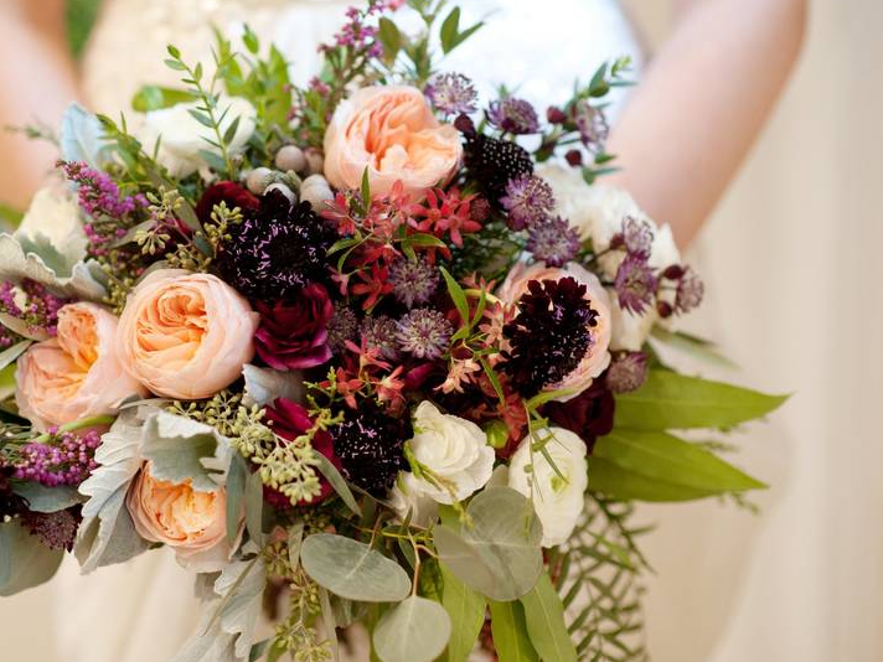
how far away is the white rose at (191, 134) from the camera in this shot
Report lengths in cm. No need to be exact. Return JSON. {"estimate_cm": 80}
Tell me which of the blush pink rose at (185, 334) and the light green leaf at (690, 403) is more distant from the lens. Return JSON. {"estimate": "light green leaf"}
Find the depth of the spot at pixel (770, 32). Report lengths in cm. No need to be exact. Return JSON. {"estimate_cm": 102}
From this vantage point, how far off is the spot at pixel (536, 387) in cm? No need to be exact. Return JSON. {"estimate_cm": 74}
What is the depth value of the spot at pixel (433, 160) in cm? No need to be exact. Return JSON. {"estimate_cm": 76}
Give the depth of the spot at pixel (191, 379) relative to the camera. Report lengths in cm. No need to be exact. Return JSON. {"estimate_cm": 72}
